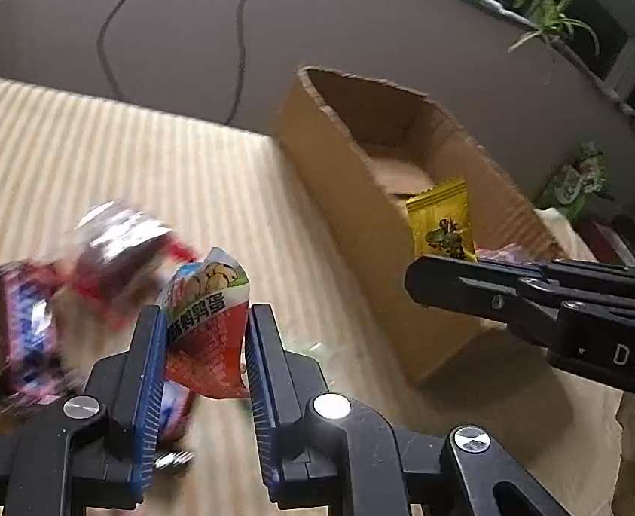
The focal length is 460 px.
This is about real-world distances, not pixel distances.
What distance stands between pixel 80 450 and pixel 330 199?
26.6 cm

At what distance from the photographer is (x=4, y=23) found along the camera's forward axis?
0.461 metres

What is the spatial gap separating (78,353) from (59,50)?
0.527 metres

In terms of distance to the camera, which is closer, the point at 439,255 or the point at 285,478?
the point at 285,478

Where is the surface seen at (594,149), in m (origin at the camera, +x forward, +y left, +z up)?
(0.903, -0.650, 0.213)

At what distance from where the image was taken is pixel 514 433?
270 millimetres

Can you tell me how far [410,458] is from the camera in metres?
0.078

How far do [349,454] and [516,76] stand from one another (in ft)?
2.815

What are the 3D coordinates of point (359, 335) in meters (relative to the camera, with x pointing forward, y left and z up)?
(0.268, -0.026, -0.045)

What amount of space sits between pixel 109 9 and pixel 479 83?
24.33 inches

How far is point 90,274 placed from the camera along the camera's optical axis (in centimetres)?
18.1

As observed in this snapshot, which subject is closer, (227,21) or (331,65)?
(227,21)

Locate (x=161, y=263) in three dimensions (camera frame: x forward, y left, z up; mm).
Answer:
(216, 75, -3)

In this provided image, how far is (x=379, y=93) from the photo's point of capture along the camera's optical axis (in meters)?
0.412

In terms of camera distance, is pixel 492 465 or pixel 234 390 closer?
pixel 492 465

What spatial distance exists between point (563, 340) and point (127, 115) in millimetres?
308

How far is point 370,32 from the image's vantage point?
634 millimetres

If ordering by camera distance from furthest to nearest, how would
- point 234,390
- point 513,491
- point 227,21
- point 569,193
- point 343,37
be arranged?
1. point 569,193
2. point 343,37
3. point 227,21
4. point 234,390
5. point 513,491

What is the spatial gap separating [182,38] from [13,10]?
0.244 m

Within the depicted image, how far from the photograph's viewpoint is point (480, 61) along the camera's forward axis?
2.354 feet

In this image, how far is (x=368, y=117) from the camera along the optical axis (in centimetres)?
42.4

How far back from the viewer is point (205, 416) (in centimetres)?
18.8

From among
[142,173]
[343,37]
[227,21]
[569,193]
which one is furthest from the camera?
[569,193]
